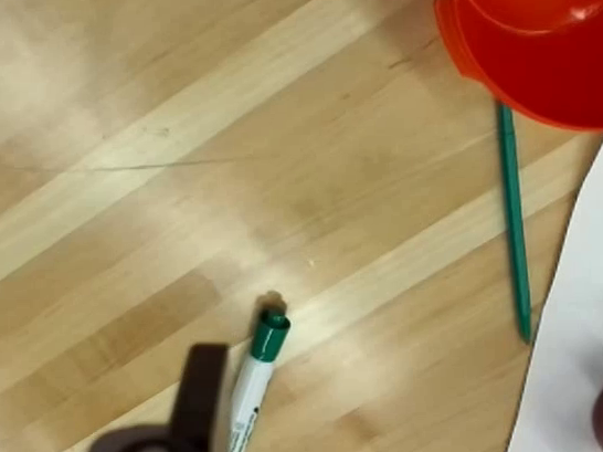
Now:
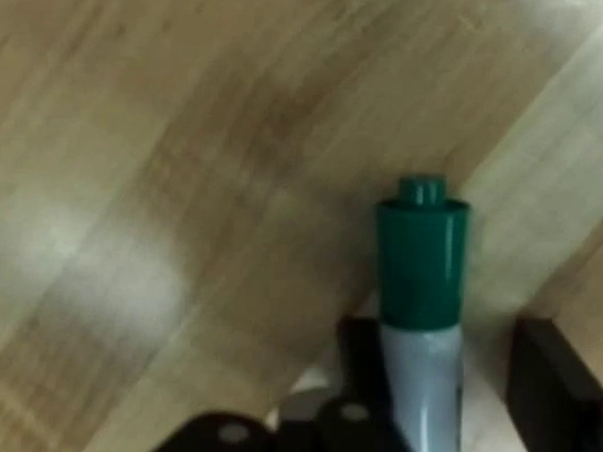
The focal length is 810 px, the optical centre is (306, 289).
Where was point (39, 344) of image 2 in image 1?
[118, 330]
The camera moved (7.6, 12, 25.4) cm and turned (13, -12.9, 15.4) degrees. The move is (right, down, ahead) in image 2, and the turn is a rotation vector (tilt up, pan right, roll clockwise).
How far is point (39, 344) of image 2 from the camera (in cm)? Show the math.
In image 1: (118, 330)
Lens distortion: small
Without the rotation = (118, 330) rotated by (-13, 12.9, -15.4) degrees = (341, 540)
Shift in x = 341 - 39 = 302 px
Pixels from centre = 341 - 306 = 35 px
Depth = (focal length × move right - pixels from centre × move ahead) / shift = (810 × 7.6 - 35 × 25.4) / 302 = (6156 - 889) / 302 = 5267 / 302 = 17.4 cm
